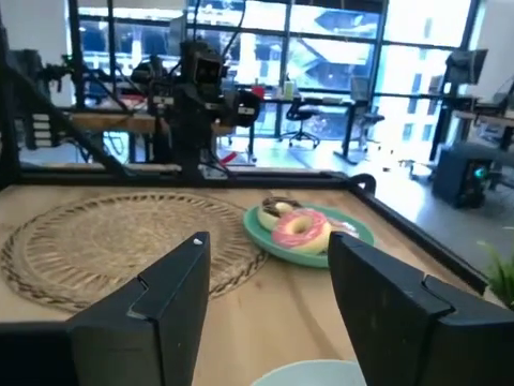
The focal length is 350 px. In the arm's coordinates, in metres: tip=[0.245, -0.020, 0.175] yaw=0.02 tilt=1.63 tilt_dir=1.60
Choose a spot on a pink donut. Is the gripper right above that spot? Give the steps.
Pink donut: at (301, 227)
Spot straight below the gripper: below the image
Gap right in the image ≈ 0.074 m
Gap up in the image ≈ 0.368 m
Image right, in the arm's axes = (cos(yaw), sin(yaw)) = (cos(0.02), sin(0.02)) = (1.000, 0.020)
Image up, in the arm's axes = (-sin(yaw), cos(yaw)) = (-0.020, 1.000)
Move = gap right · image right + gap up · image up = 0.074 · (1.000, 0.020) + 0.368 · (-0.020, 1.000) = (0.067, 0.369) m
Target = tip + move = (0.245, -0.020) + (0.067, 0.369) = (0.312, 0.349) m
Distance to move = √(0.067² + 0.369²) = 0.375 m
Lined up (within 0.02 m)? 0.375 ≥ 0.02, so no
